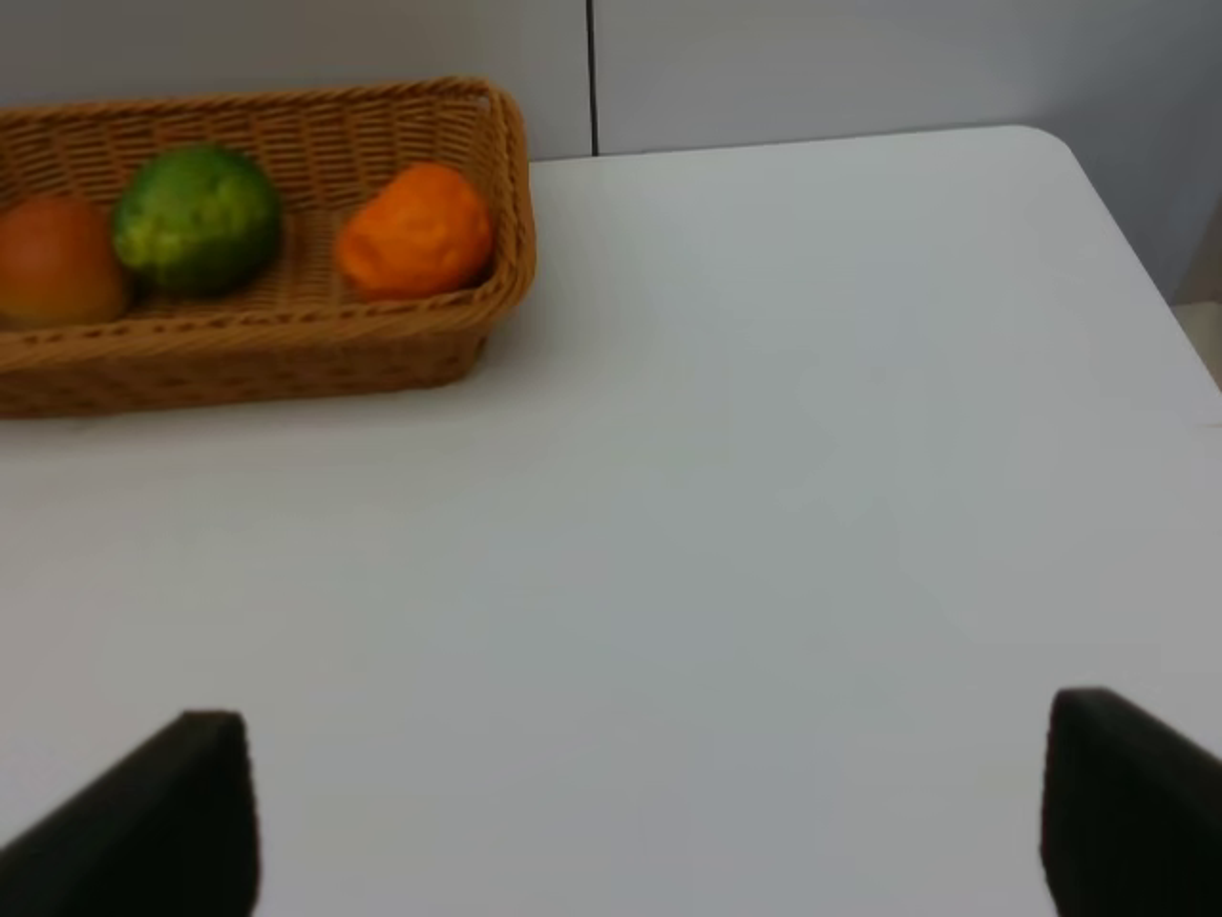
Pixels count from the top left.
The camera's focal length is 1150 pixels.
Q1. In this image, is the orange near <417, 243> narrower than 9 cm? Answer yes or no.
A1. yes

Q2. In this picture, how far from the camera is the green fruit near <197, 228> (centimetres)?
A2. 55.2 cm

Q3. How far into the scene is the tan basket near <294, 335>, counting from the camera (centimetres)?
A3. 48.5 cm

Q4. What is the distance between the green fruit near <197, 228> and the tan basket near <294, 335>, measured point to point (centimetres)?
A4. 10.9 cm

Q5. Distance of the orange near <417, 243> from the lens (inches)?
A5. 20.2 in

